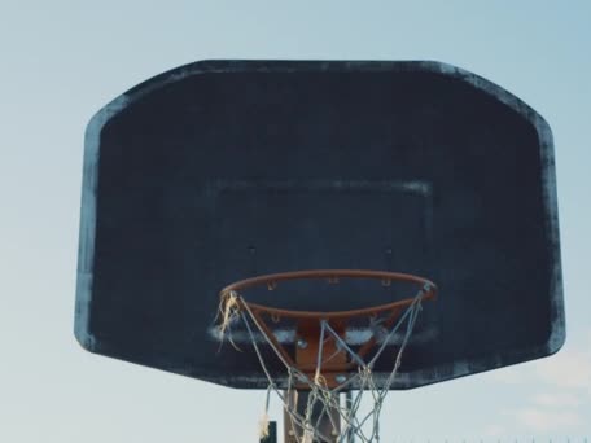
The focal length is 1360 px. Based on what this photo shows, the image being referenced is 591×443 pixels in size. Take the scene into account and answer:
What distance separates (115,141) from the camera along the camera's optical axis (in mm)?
6327

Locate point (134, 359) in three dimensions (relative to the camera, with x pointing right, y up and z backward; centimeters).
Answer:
(-71, -60, -598)

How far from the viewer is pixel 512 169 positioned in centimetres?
639

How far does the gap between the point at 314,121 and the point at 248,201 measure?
0.53m

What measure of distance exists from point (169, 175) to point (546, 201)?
5.77 feet

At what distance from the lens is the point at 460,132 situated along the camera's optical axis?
6.47 m

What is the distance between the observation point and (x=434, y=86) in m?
6.53

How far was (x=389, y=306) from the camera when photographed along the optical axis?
5.82 metres

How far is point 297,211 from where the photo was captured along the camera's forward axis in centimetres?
626

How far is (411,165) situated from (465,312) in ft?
2.49

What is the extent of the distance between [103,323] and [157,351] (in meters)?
0.27

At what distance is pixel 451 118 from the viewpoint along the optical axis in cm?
649

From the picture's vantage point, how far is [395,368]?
5917 mm

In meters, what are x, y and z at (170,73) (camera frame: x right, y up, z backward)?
(-0.59, 0.71, -6.50)

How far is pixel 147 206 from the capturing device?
6.29 metres

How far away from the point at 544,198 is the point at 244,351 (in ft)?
5.15

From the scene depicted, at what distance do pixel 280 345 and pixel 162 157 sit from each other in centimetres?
112

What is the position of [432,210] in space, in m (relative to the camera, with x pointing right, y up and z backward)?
(0.63, 0.05, -6.30)
